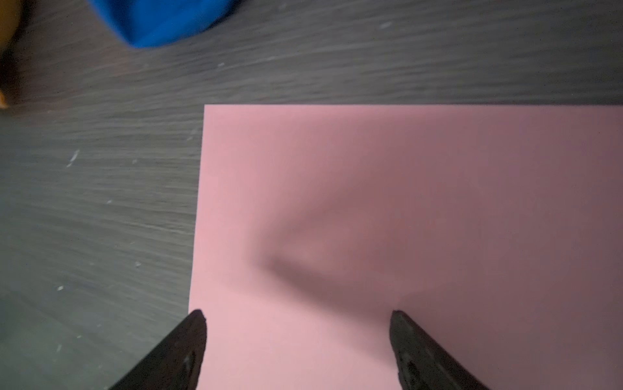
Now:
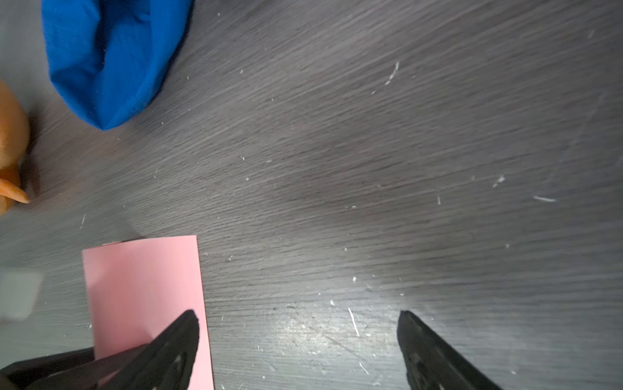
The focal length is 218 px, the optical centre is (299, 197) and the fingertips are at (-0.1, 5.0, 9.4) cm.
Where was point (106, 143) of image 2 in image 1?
[126, 64]
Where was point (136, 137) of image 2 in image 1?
[173, 72]
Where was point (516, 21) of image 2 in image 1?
out of view
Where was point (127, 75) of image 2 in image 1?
out of view
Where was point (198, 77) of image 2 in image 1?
[302, 10]
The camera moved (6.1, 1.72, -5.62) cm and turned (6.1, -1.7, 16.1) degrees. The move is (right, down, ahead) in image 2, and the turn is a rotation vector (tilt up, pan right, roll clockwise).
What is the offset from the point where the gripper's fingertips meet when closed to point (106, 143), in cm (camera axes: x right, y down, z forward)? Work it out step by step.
Same point in image 1: (126, 64)
Lens distortion: small, but non-square pixels can throw off triangulation
Depth by eye ≈ 22.4 cm
Right of the camera ≈ -19.8 cm
Down from the camera ≈ -5.2 cm
From the fingertips = (right, down, depth) − fingertips = (-19.8, -5.2, 22.4) − (-0.1, 5.0, 9.4) = (-19.7, -10.2, 13.0) cm
Between the fingers? no
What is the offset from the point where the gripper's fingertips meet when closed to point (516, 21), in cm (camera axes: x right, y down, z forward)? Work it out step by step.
Same point in image 1: out of view, so can't triangulate
Depth by eye ≈ 9.7 cm
Right of the camera ≈ 9.7 cm
Down from the camera ≈ -7.3 cm
From the fingertips = (right, down, depth) − fingertips = (9.7, -7.3, 9.7) − (-0.1, 5.0, 9.4) = (9.8, -12.3, 0.3) cm
Between the fingers? no
